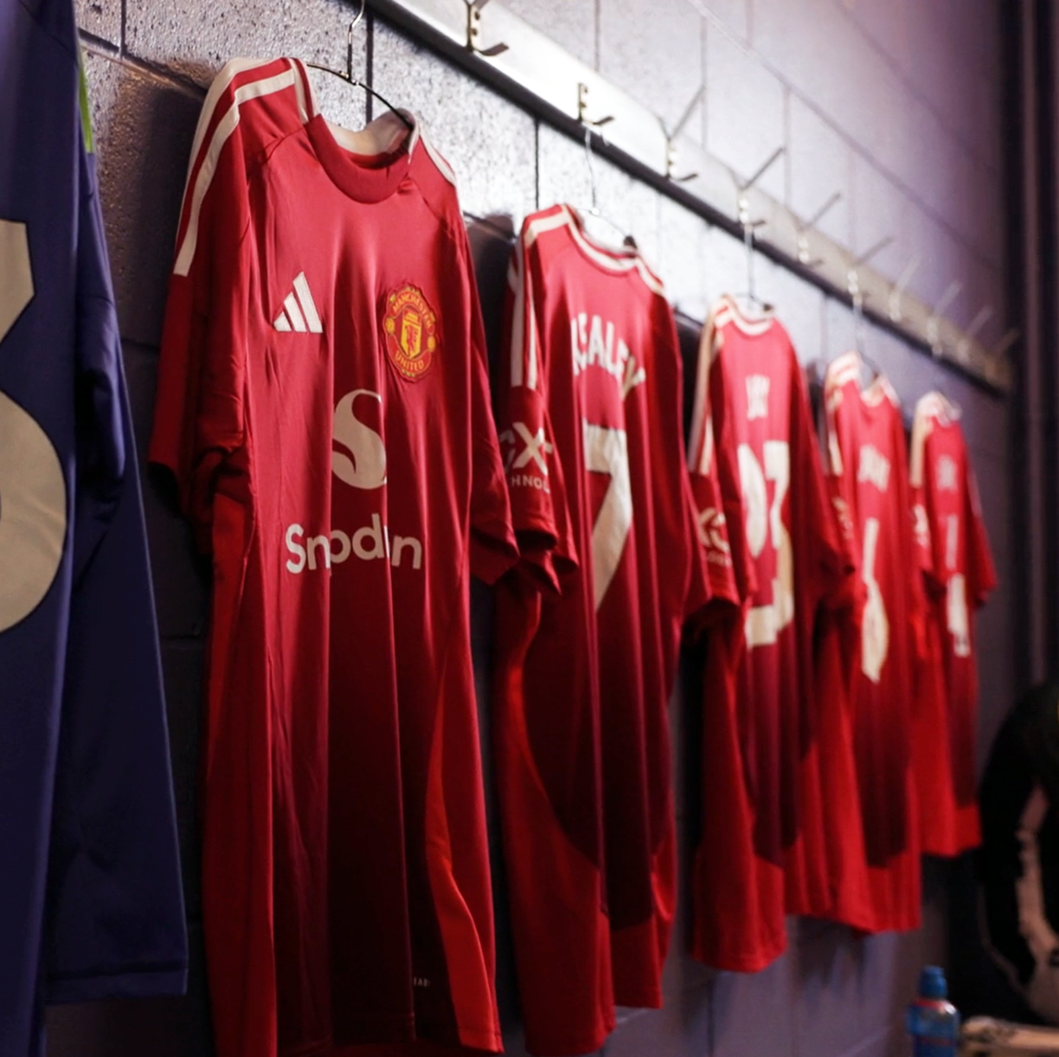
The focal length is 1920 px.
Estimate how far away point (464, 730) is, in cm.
157.0
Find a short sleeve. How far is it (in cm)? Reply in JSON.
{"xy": [216, 278], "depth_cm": 141.7}
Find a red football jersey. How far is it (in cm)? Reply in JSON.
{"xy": [774, 626], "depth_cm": 205.9}
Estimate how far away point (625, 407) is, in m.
1.833
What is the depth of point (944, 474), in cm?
268.0
